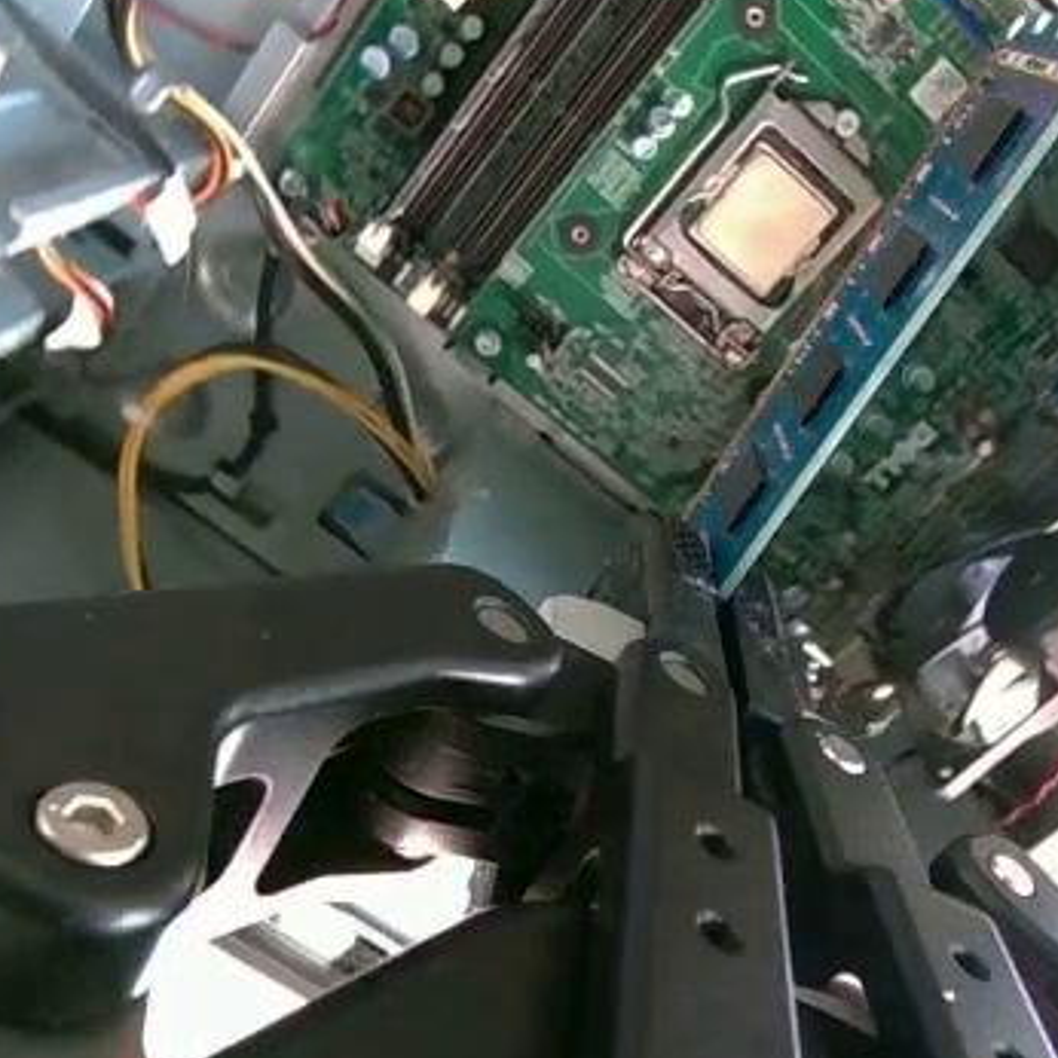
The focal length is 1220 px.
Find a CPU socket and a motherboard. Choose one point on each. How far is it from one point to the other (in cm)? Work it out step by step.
CPU socket: at (772, 200), depth ~ 34.5 cm
Motherboard: at (616, 166), depth ~ 34.6 cm
Difference in the image plane ~ 4.6 cm
Depth difference = 34.6 - 34.5 = 0.1 cm
Distance = sqrt(difference in the image plane**2 + depth difference**2) = sqrt(4.6**2 + 0.1**2) = 4.6 cm
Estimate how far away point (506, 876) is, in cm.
11.5
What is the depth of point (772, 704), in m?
0.133
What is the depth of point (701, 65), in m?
0.332
